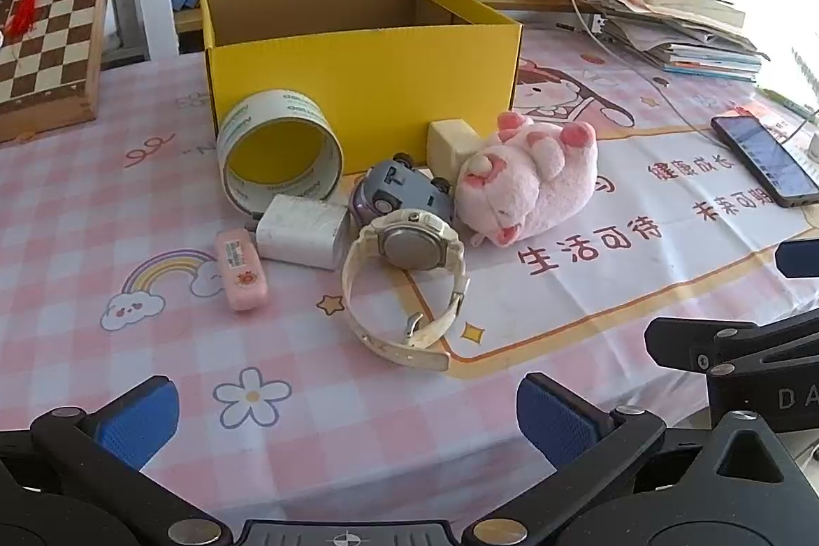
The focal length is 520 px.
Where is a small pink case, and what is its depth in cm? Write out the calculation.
Pixel: (244, 269)
Edge pixels: (221, 275), (261, 265)
Apparent size = √((261 - 221)² + (275 - 265)²) = 41 px
Actual size ≈ 2.5 cm
Depth = focal length · actual size / apparent size = 520 · 2.5 / 41 = 31.7 cm
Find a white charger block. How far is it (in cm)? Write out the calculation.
Pixel: (300, 231)
Edge pixels: (299, 264), (311, 199)
Apparent size = √((311 - 299)² + (264 - 199)²) = 66 px
Actual size ≈ 4.3 cm
Depth = focal length · actual size / apparent size = 520 · 4.3 / 66 = 33.9 cm
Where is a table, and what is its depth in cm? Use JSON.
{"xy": [20, 260], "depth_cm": 33.5}
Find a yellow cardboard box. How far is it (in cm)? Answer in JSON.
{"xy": [370, 78], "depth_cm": 35.7}
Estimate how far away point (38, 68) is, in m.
0.468
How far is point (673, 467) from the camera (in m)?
0.074
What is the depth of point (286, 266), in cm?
32.9
